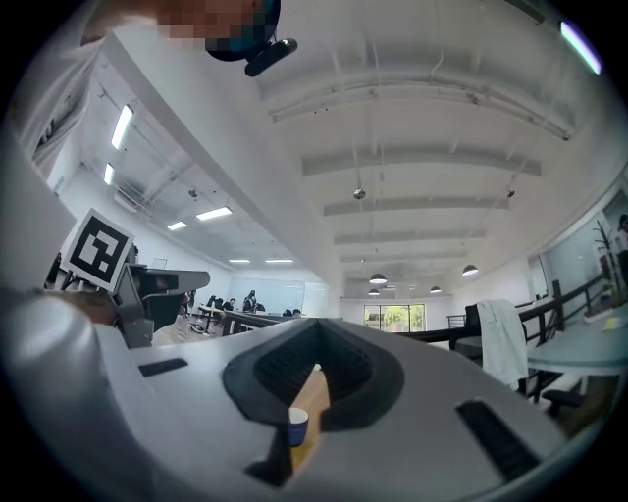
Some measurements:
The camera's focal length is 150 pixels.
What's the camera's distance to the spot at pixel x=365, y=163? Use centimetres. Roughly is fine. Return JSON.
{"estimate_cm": 249}

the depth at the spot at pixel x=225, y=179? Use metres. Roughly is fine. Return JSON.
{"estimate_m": 1.27}

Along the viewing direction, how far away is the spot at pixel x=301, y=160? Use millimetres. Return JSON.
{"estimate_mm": 2707}

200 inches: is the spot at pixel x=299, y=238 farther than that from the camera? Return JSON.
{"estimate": false}

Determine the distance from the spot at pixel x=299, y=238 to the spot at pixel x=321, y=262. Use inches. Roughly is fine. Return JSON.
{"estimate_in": 64}

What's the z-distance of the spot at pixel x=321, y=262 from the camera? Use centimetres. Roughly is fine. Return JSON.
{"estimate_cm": 433}

